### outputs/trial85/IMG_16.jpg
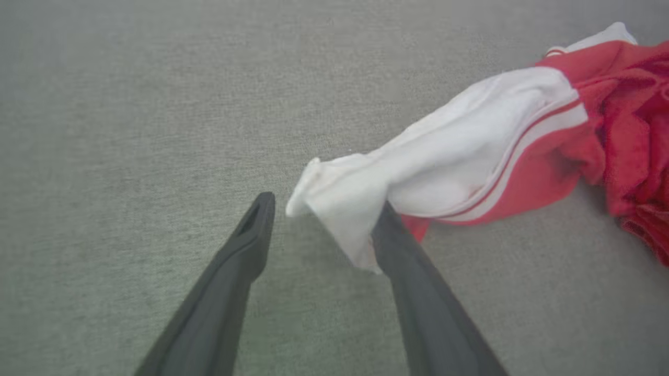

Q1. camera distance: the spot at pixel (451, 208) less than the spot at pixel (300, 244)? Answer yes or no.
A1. Yes.

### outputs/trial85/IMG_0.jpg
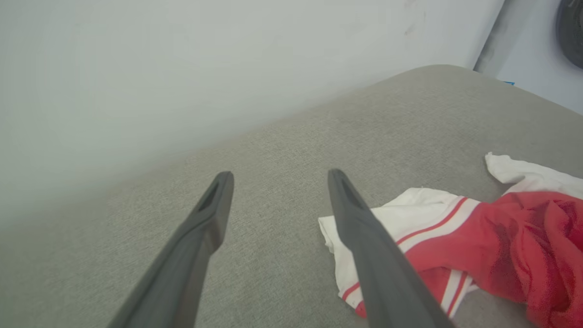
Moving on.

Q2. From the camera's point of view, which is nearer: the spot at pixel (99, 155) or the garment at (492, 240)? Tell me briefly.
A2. The garment at (492, 240), by the look of it.

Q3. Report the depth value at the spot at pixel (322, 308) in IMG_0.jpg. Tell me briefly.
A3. Roughly 19.7 centimeters.

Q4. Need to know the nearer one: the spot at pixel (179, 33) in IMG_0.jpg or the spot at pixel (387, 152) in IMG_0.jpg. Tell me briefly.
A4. the spot at pixel (387, 152) in IMG_0.jpg

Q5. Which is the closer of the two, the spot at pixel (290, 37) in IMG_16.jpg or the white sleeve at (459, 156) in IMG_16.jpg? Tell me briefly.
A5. The closer one is the white sleeve at (459, 156) in IMG_16.jpg.

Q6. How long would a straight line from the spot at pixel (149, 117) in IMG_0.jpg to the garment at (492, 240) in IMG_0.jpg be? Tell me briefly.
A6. roughly 52.4 centimeters

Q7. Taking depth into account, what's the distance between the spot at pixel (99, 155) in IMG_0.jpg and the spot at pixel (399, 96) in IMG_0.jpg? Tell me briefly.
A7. Best guess: 56.9 centimeters.

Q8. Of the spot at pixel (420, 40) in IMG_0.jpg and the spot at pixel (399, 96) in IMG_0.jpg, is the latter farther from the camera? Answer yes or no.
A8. No.

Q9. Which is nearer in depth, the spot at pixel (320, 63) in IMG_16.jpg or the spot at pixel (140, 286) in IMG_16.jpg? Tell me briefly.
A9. The nearer one is the spot at pixel (140, 286) in IMG_16.jpg.

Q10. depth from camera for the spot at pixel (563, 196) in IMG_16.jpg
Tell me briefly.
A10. It's about 15.2 centimeters away.

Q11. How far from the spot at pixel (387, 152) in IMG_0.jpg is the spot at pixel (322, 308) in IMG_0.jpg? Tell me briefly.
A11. Best guess: 21.2 centimeters.

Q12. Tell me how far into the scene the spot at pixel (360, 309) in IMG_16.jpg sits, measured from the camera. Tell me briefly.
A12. The camera is 12.6 centimeters from the spot at pixel (360, 309) in IMG_16.jpg.

